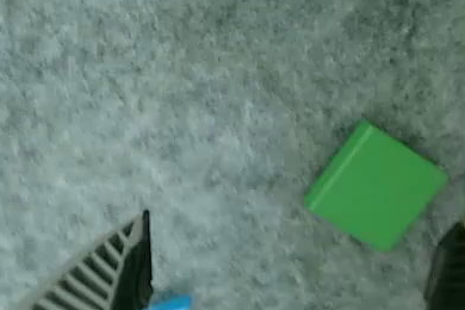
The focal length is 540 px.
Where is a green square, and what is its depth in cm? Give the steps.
Location: (376, 185)
Opposite edges: (343, 231), (406, 145)
Span in the image = √((406 − 343)² + (231 − 145)²) = 107 px
True span ≈ 3.4 cm
Depth = focal length × true span / span in the image = 540 × 3.4 / 107 = 17.2 cm
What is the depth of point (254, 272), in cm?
18.8
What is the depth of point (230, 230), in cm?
18.1
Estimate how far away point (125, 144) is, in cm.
16.8
